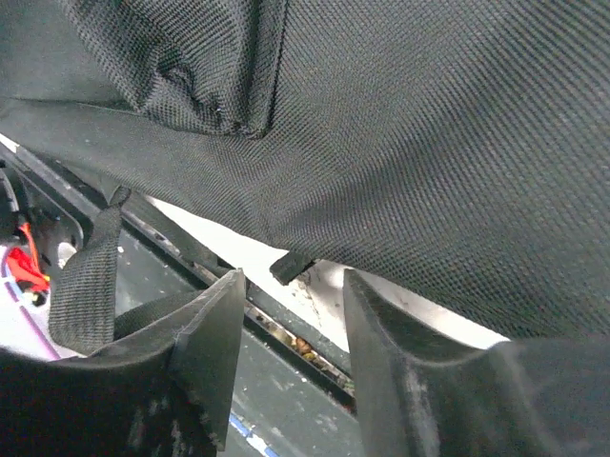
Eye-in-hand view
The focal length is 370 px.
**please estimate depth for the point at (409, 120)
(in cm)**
9.5cm.

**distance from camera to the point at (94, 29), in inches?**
Looks like 3.9in.

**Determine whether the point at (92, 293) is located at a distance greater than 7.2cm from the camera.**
Yes

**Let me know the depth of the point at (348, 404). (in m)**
I'd say 0.173m.

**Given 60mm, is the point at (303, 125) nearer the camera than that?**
No

